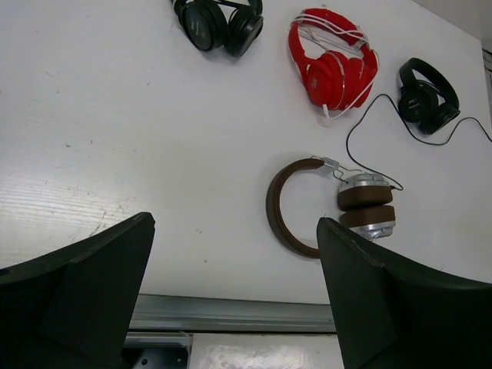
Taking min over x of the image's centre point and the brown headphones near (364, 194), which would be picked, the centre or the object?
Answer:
the centre
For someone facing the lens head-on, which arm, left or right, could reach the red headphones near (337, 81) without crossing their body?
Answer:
left
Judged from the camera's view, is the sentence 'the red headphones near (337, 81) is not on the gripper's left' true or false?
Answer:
true
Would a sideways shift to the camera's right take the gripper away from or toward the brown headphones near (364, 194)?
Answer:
toward
